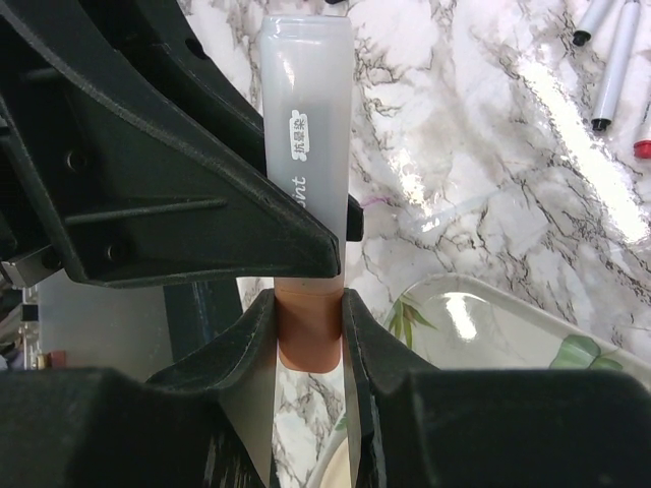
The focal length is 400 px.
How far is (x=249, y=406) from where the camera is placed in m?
0.083

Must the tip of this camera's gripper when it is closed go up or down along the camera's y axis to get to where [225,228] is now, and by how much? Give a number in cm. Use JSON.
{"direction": "up", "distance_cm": 2.5}

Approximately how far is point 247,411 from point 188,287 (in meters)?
0.392

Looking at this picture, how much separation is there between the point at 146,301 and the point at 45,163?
423mm

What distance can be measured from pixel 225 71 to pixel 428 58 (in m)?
0.254

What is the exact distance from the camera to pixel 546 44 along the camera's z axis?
0.253 meters

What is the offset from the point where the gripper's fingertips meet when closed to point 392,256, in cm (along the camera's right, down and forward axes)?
(5.4, -1.2, 15.4)

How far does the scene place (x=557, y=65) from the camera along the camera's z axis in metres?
0.248

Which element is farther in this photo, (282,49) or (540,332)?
(540,332)

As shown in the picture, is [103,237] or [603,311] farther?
[603,311]

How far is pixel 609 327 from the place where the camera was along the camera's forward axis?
0.218 metres

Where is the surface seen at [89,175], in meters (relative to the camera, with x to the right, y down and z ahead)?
(-0.073, -0.022, 0.120)

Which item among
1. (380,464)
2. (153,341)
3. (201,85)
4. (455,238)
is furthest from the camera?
(153,341)

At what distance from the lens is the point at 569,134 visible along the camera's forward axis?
24.0 cm

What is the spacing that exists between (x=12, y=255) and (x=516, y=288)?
0.819 feet

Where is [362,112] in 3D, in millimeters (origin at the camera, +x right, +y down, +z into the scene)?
(29, -112, 334)

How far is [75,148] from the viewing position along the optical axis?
0.381ft

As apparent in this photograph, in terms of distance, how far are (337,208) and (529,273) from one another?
0.180 metres

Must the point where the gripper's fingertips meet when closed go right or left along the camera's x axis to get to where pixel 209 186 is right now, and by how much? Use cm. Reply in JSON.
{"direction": "left", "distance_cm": 2.7}

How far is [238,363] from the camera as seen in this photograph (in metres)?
0.082

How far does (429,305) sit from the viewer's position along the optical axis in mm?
277

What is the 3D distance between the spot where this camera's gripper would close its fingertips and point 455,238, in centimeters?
15.9

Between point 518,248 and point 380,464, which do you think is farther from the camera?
point 518,248

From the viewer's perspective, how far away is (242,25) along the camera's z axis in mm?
445

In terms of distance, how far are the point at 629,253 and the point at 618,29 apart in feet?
0.424

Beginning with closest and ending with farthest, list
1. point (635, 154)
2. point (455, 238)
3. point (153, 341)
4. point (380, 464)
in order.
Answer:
point (380, 464) → point (635, 154) → point (455, 238) → point (153, 341)

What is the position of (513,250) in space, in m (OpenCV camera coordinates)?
(0.117, 0.003, 0.252)
